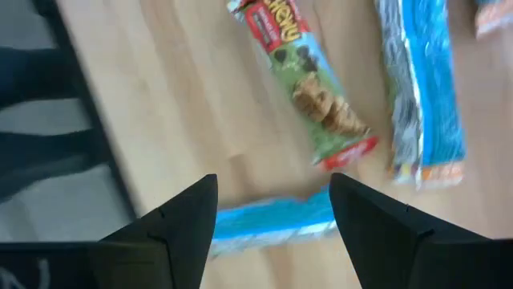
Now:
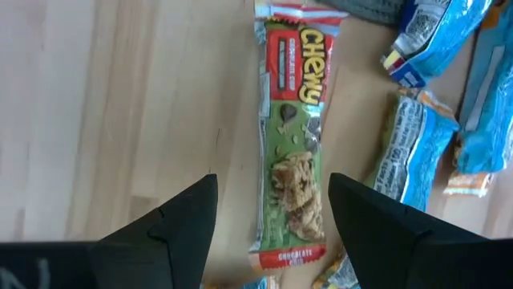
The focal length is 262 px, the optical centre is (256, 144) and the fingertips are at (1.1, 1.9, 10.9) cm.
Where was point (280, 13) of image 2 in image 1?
out of view
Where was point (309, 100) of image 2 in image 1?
[291, 38]
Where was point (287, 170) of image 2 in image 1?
[302, 94]
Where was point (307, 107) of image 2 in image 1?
[293, 44]
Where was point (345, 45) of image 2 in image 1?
out of view
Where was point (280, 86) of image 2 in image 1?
[267, 42]
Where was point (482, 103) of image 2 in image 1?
out of view
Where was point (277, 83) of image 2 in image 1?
[265, 42]
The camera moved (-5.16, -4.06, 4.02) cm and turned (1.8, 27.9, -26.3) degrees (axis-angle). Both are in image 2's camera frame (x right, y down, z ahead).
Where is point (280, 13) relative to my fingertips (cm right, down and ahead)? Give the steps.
In image 1: out of view, so can't triangulate
Depth ≈ 11.0 cm
Right of the camera = (x - centre x) × depth / focal length = (280 - 256) × 11.0 / 262 = 1.0 cm
Down from the camera = (y - centre y) × depth / focal length = (13 - 144) × 11.0 / 262 = -5.5 cm
Offset = (right, down, depth) - fingertips = (1.0, -5.5, 11.0) - (1.1, 1.9, 10.9) = (-0.1, -7.4, 0.1) cm
Between the fingers? no
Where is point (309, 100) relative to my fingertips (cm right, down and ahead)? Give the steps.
In image 1: (291, 38)
Lens distortion: small
Corrected for the turn = (291, 38) rotated by (-1.8, -27.9, 26.3) degrees = (208, 43)
Shift in x = 208 - 309 = -101 px
Pixels from centre = 208 - 256 = -48 px
Depth = (focal length × move right - pixels from centre × move ahead) / shift = (262 × (-5.16) - (-48) × 4.02) / (-101) = (-1351.92 - (-192.96)) / (-101) = -1158.96 / (-101) = 11.5 cm
Right of the camera = (x - centre x) × depth / focal length = (309 - 256) × 11.5 / 262 = 2.3 cm
Down from the camera = (y - centre y) × depth / focal length = (100 - 144) × 11.5 / 262 = -1.9 cm
Offset = (right, down, depth) - fingertips = (2.3, -1.9, 11.5) - (1.1, 1.9, 10.9) = (1.2, -3.8, 0.6) cm
Between the fingers? no
